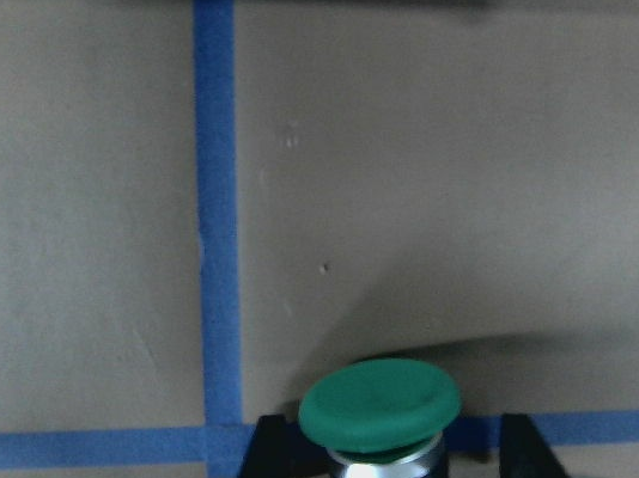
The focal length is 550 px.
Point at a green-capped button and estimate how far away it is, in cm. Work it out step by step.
Location: (375, 406)
Edge pixels: (301, 424), (456, 387)
Span in pixels = sqrt((456 - 301)^2 + (424 - 387)^2) = 159 px
Real span ≈ 3.8 cm
Depth = focal length * real span / span in pixels = 550 * 3.8 / 159 = 13.1 cm
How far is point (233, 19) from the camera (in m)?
0.140
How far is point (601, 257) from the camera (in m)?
0.160
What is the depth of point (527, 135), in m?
0.153
